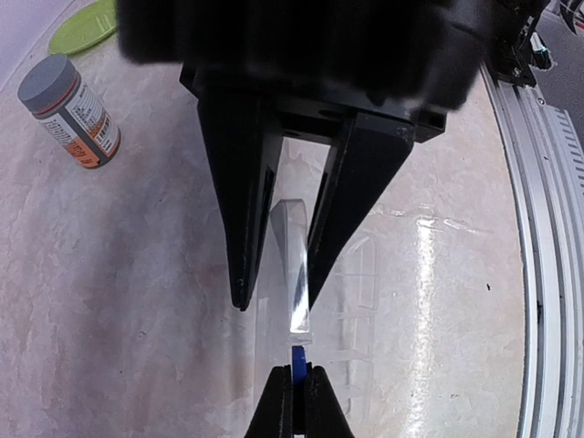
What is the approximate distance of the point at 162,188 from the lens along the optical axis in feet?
0.848

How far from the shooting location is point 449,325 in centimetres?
21.0

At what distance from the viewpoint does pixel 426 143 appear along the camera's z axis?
0.889ft

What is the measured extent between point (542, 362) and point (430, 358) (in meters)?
0.111

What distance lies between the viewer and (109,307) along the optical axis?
219 millimetres

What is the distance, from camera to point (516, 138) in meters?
0.275

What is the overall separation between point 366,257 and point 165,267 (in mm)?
151

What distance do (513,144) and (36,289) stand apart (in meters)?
0.484

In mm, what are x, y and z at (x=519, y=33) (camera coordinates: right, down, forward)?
(302, -248, 304)

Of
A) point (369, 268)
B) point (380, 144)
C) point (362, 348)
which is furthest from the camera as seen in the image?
point (369, 268)

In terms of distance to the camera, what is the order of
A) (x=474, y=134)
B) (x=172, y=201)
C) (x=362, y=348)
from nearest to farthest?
(x=362, y=348) → (x=172, y=201) → (x=474, y=134)

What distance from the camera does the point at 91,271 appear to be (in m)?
0.231

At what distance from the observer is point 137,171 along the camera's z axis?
266 mm

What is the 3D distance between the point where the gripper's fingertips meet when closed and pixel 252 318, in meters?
0.127

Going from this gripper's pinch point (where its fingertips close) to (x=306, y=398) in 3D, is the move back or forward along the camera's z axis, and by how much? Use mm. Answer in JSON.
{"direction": "back", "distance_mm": 20}

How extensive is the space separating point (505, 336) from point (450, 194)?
126 mm

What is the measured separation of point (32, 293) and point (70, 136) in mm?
146

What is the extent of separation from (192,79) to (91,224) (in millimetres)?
208

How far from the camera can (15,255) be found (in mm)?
236

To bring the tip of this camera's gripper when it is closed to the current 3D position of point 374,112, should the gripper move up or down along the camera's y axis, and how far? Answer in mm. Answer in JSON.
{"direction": "up", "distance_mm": 84}

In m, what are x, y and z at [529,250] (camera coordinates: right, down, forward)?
(0.207, 0.027, 0.229)

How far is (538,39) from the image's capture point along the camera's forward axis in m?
0.337

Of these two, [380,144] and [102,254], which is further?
[102,254]

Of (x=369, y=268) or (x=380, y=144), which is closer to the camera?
(x=380, y=144)

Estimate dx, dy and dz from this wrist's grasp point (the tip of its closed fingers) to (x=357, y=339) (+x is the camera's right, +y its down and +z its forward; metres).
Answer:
(0.043, 0.032, 0.115)

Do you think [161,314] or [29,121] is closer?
[161,314]

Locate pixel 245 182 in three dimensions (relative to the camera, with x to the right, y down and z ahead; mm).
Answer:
(-15, -12, 100)
